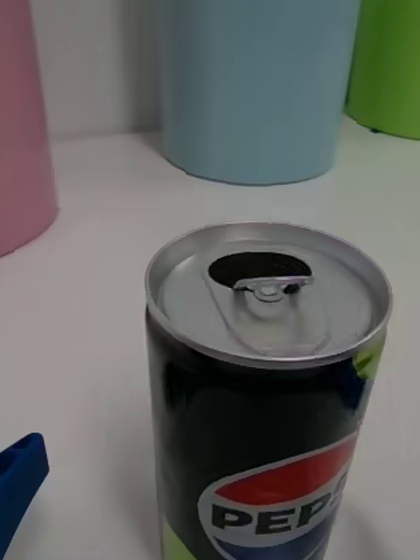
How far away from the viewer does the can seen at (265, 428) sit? Looks like 9.8 centimeters.
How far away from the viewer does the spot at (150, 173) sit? Looks like 43.2 centimeters.
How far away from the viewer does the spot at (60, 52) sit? Looks like 44.7 centimeters.
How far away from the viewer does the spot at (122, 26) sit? Looks like 45.8 centimeters.
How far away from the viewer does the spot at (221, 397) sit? Looks like 9.7 centimeters.
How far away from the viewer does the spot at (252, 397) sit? Looks like 9.4 centimeters.
